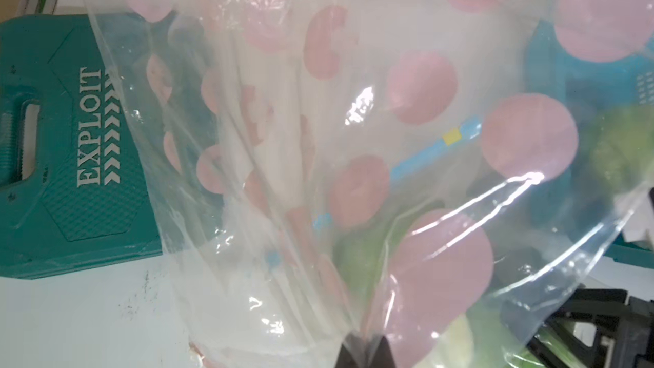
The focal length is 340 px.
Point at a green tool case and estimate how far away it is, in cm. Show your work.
Pixel: (60, 150)
Edge pixels: (21, 17), (71, 271)
Size in pixels = √((71 - 21)² + (271 - 17)²) = 259 px
Real size ≈ 26.9 cm
Distance from the camera = focal length × real size / size in pixels = 340 × 26.9 / 259 = 35.3 cm
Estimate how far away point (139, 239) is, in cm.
32.4
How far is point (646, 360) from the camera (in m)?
0.209
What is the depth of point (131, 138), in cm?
34.3
